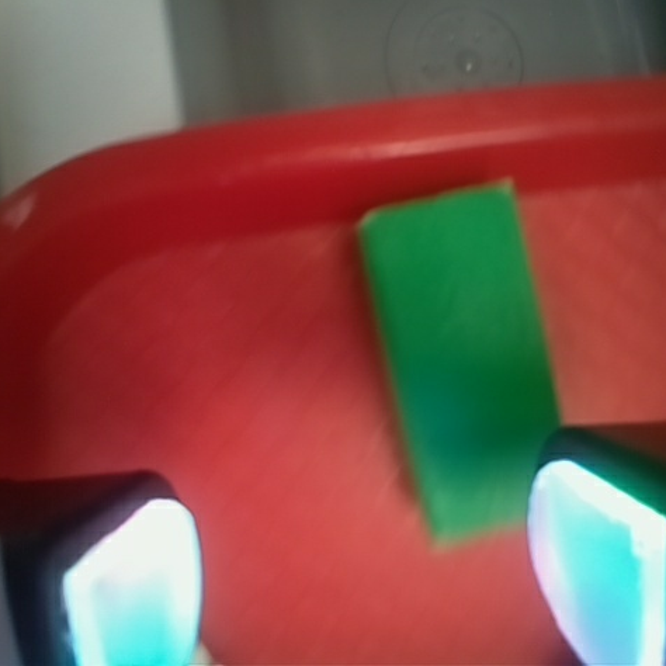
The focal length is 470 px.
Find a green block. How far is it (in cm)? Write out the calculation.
Pixel: (458, 321)
Opposite edges: (432, 198), (504, 526)
Size in pixels = √((504 − 432)² + (526 − 198)²) = 336 px
True size ≈ 6.9 cm
Depth = focal length × true size ÷ size in pixels = 470 × 6.9 ÷ 336 = 9.7 cm
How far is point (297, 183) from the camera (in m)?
0.094
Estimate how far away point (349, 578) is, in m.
0.105
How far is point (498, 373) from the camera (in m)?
0.094
